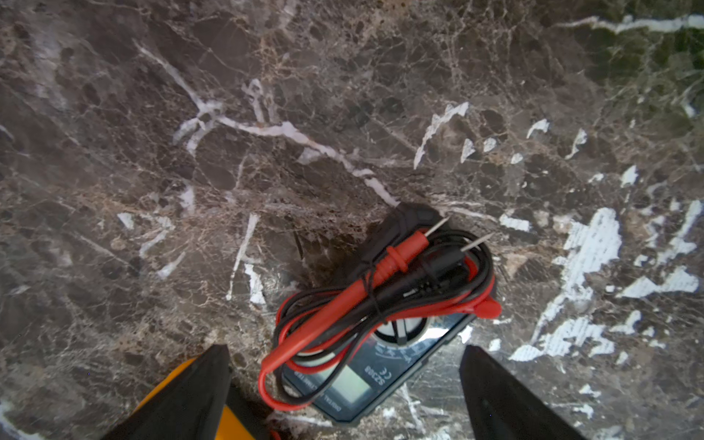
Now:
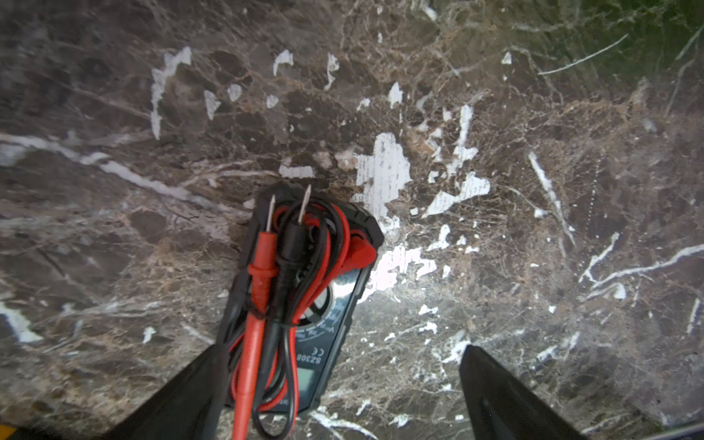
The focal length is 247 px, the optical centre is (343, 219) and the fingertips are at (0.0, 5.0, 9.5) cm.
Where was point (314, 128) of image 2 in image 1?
[544, 189]
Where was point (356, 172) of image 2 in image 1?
[567, 237]
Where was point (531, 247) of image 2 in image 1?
out of view
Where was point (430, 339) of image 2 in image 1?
[581, 422]
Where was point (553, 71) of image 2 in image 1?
out of view
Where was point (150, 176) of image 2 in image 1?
[397, 196]
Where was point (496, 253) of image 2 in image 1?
[683, 356]
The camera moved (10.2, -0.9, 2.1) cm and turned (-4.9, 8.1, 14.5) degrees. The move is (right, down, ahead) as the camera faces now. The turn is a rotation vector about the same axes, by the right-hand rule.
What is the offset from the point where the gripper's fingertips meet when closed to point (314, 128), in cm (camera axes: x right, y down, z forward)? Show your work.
Match in image 1: (544, 189)
Lens distortion: small
Corrected for the turn = (544, 189) rotated by (4.9, -8.1, -14.5) degrees = (480, 129)
Parallax in x = 480 - 314 = 166 px
Pixels from centre = 480 - 343 = 137 px
Depth = (focal length * move right - pixels from centre * move ahead) / parallax = (247 * 10.2 - 137 * 2.1) / 166 = (2519.4 - 287.7) / 166 = 2231.7 / 166 = 13.4 cm
Right of the camera ≈ -1.6 cm
Down from the camera ≈ -4.7 cm
From the fingertips = (right, down, depth) - fingertips = (-1.6, -4.7, 13.4) - (0.0, 5.0, 9.5) = (-1.6, -9.7, 3.9) cm
Between the fingers? no
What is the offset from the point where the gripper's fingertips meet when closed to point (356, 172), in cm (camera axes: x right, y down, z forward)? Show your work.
Match in image 1: (567, 237)
Lens distortion: small
Corrected for the turn = (567, 237) rotated by (4.9, -8.1, -14.5) degrees = (507, 168)
Parallax in x = 507 - 356 = 151 px
Pixels from centre = 507 - 343 = 164 px
Depth = (focal length * move right - pixels from centre * move ahead) / parallax = (247 * 10.2 - 164 * 2.1) / 151 = (2519.4 - 344.4) / 151 = 2175 / 151 = 14.4 cm
Right of the camera ≈ 0.7 cm
Down from the camera ≈ -2.6 cm
From the fingertips = (right, down, depth) - fingertips = (0.7, -2.6, 14.4) - (0.0, 5.0, 9.5) = (0.7, -7.6, 4.9) cm
Between the fingers? no
